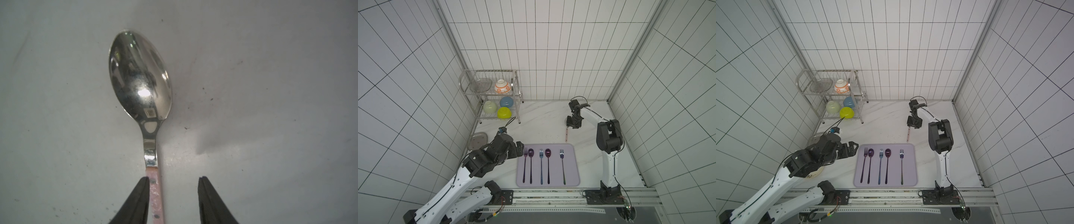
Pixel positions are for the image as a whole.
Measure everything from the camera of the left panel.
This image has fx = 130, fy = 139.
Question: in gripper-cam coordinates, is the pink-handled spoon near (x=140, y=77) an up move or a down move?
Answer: The answer is up.

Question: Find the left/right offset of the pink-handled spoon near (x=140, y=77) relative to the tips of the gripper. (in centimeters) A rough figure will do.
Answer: Approximately 2 centimetres left.

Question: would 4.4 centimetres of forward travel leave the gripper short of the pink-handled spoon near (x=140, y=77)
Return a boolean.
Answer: False

